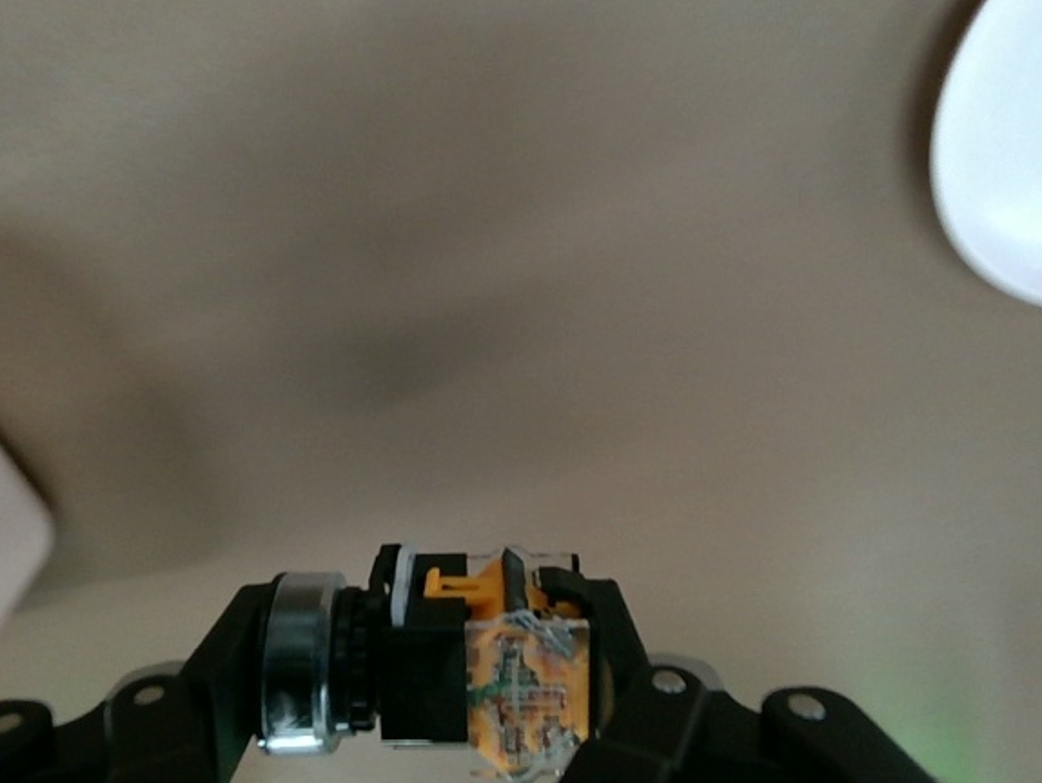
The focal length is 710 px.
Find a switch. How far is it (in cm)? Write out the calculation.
Position in the image: (481, 640)
Edge pixels: (466, 677), (589, 644)
Apparent size = √((589 − 466)² + (677 − 644)²) = 127 px
Actual size ≈ 2.4 cm
Depth = focal length × actual size / apparent size = 710 × 2.4 / 127 = 13.4 cm
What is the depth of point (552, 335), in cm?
35.7
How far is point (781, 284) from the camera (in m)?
0.331
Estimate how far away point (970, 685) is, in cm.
46.6
